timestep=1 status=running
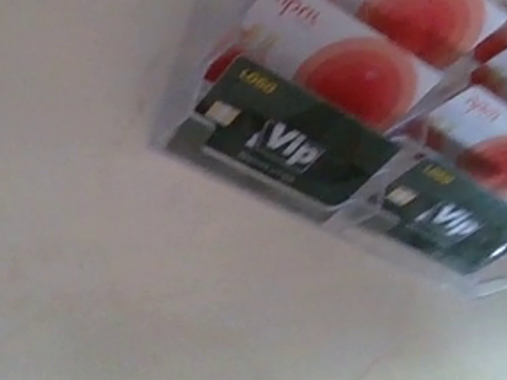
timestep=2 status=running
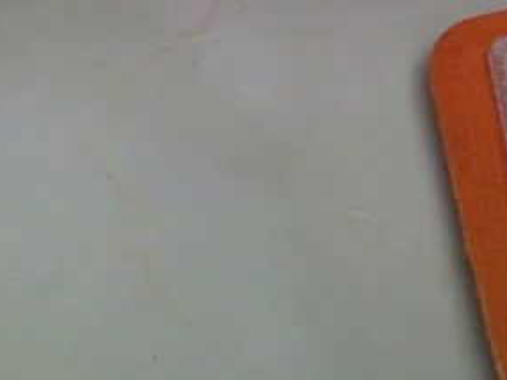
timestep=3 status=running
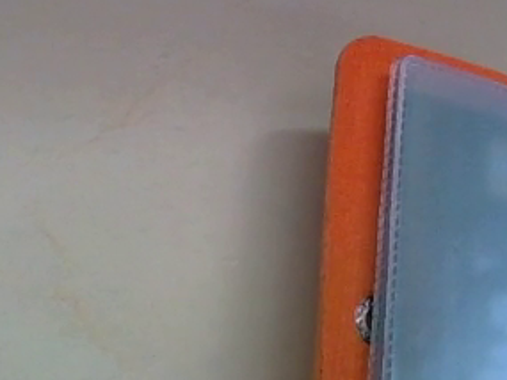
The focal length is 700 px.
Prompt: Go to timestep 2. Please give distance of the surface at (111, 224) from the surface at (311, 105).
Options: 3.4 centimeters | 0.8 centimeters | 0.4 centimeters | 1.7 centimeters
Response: 3.4 centimeters

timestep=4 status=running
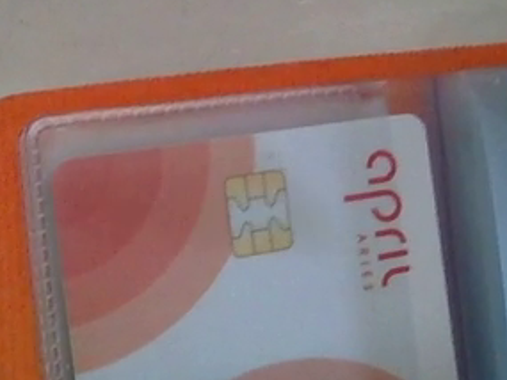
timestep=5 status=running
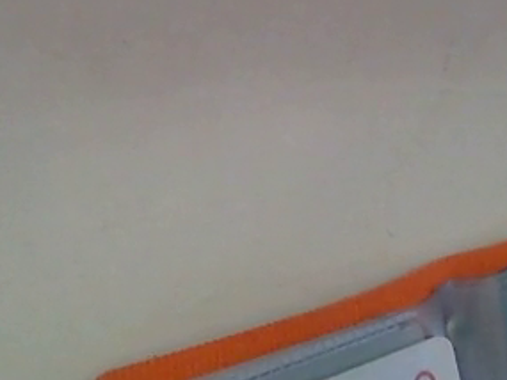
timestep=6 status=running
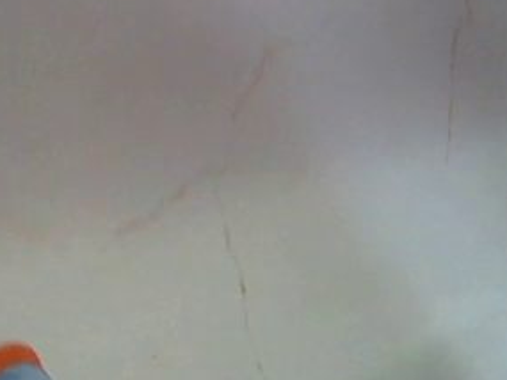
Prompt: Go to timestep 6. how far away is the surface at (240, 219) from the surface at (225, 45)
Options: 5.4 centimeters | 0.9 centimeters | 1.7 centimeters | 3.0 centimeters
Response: 5.4 centimeters

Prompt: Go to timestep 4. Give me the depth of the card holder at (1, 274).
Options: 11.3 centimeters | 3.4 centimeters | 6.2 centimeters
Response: 11.3 centimeters

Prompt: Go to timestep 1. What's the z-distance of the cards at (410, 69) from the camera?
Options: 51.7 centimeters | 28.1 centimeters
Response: 28.1 centimeters

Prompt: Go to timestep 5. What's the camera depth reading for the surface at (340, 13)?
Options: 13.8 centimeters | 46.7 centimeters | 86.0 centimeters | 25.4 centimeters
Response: 13.8 centimeters

